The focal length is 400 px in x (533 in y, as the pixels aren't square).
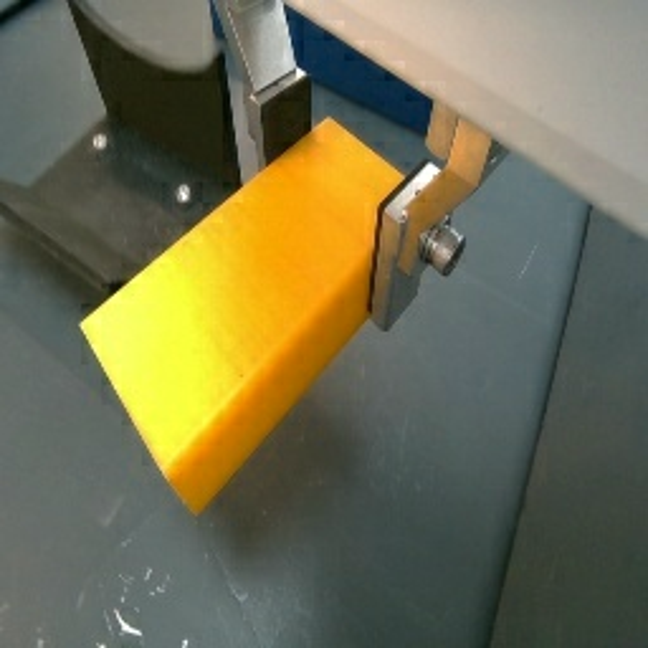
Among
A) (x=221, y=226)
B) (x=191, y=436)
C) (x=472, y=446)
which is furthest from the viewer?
(x=472, y=446)

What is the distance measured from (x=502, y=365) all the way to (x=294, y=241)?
14.3cm

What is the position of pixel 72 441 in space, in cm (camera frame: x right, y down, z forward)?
(-12.2, 4.4, 19.5)

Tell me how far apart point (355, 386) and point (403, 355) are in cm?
3.1

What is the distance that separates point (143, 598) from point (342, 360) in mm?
125

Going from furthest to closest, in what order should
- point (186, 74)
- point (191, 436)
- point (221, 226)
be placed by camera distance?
point (186, 74) → point (221, 226) → point (191, 436)

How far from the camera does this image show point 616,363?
0.607ft

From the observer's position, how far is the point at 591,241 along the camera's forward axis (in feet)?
0.791

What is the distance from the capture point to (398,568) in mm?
174

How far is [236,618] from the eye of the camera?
6.49 inches

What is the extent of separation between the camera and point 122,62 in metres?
0.248

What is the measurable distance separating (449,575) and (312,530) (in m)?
0.062

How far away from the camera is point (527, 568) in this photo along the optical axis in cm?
16.2

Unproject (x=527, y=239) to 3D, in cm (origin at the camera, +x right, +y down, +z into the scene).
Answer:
(13.8, -4.1, 25.6)

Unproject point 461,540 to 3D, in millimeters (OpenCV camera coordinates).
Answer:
(66, 74, 179)

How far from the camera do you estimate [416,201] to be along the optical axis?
11.2 cm

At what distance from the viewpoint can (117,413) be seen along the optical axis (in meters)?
0.202

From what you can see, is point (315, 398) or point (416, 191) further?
point (315, 398)

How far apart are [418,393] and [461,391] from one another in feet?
0.076

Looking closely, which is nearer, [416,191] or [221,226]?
[416,191]

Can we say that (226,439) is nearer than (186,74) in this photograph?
Yes

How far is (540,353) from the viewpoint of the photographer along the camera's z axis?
0.723ft

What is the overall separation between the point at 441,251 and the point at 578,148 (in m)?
0.053
